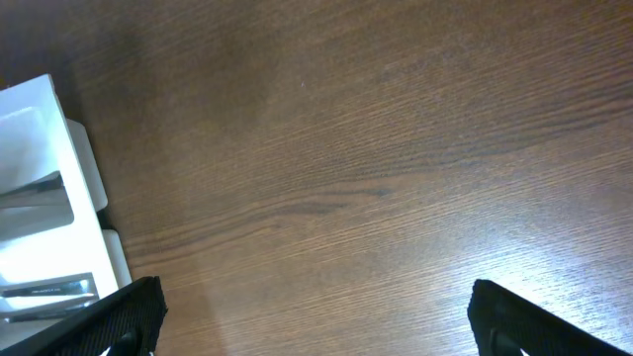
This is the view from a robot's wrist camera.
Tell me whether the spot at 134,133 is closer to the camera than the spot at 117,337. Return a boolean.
false

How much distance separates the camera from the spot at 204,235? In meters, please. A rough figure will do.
0.29 metres

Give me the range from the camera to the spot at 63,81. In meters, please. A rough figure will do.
0.30 metres

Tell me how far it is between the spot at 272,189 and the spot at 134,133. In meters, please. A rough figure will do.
0.14 metres

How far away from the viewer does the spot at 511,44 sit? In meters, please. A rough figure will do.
0.24 metres

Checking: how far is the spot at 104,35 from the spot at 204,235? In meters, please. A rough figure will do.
0.20 metres

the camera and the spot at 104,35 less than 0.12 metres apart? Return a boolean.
false

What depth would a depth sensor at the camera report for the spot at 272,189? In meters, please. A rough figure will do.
0.28 metres

